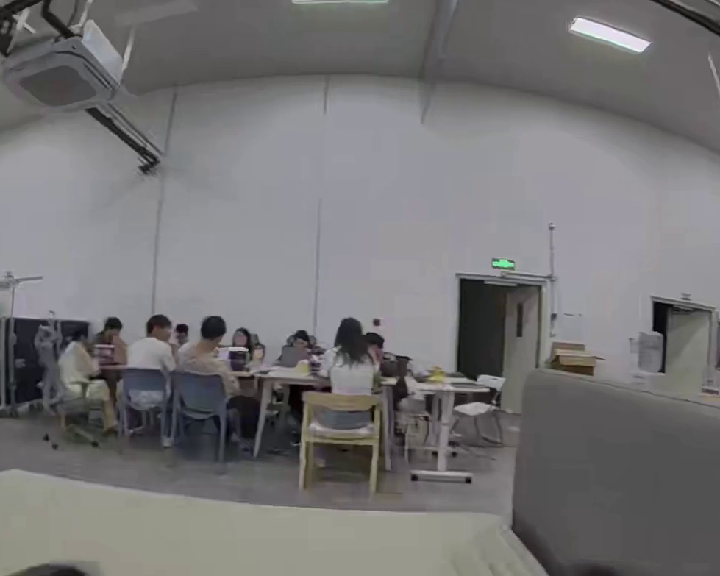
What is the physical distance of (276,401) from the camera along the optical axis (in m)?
4.61

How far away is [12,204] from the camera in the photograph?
20.423 feet

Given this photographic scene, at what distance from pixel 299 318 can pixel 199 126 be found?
3676mm

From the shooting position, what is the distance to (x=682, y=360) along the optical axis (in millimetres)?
6889

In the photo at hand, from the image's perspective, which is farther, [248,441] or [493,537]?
[248,441]

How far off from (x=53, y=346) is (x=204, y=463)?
1.84m

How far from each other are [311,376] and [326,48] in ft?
16.73

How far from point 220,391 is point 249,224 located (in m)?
3.71

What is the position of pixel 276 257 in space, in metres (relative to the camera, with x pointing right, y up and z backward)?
(-1.234, 0.468, -6.180)

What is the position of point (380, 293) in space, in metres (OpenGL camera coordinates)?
(0.302, -0.070, -6.161)

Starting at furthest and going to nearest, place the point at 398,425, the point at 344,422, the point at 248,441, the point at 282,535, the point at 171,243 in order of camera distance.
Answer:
the point at 171,243, the point at 398,425, the point at 248,441, the point at 344,422, the point at 282,535

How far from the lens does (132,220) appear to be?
20.400ft

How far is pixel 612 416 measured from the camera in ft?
2.46

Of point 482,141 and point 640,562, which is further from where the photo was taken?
point 482,141

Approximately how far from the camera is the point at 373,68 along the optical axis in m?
6.47

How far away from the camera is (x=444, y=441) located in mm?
3052

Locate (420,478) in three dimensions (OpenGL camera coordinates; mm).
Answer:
(498, -1483, -3050)

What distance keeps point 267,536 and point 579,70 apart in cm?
747.7

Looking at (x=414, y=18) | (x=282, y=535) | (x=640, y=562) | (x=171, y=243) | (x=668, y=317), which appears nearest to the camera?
(x=640, y=562)

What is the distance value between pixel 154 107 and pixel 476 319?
6.64m

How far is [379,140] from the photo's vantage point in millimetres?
6469

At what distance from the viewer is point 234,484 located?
106.26 inches

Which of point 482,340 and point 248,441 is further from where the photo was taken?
point 482,340
